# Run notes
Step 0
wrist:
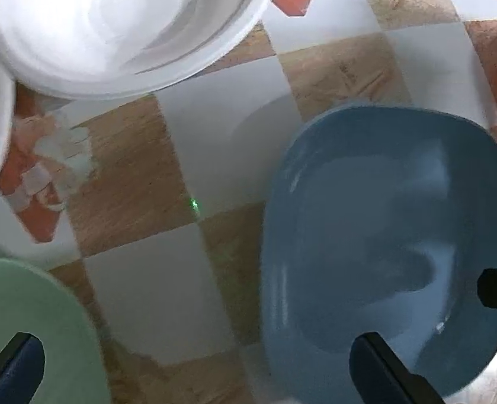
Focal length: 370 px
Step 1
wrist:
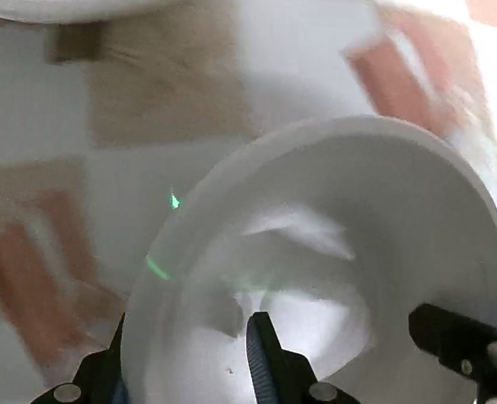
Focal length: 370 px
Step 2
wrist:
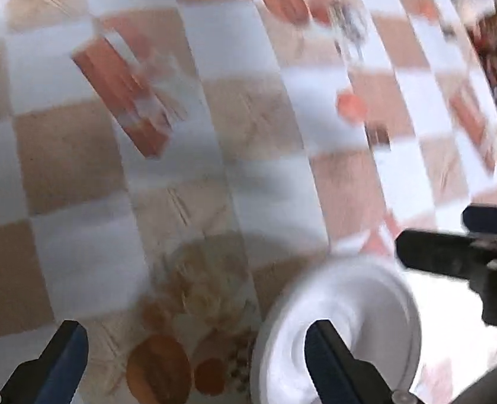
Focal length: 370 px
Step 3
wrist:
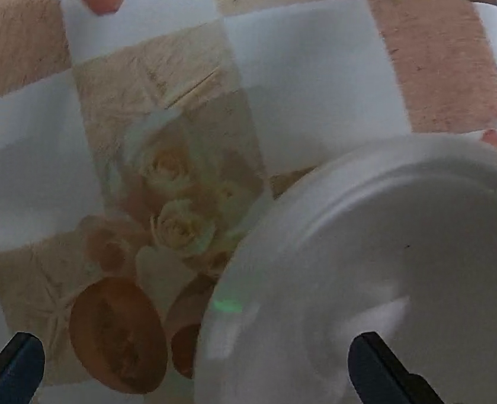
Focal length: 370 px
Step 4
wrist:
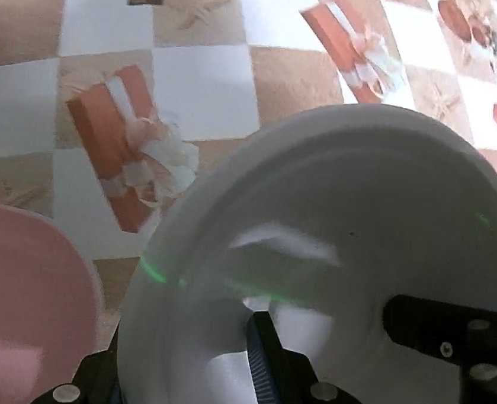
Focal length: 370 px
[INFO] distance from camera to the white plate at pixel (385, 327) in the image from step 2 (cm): 26.5
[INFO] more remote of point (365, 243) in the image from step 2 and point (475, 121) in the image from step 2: point (475, 121) in the image from step 2
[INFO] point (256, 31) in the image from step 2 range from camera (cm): 27.5
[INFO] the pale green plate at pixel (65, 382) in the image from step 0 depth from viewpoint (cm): 18.5
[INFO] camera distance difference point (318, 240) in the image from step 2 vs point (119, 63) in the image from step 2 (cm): 3.8
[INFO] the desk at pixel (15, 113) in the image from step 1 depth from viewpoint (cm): 11.6
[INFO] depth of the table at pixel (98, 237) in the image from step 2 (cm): 21.5
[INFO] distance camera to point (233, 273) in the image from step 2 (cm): 24.4
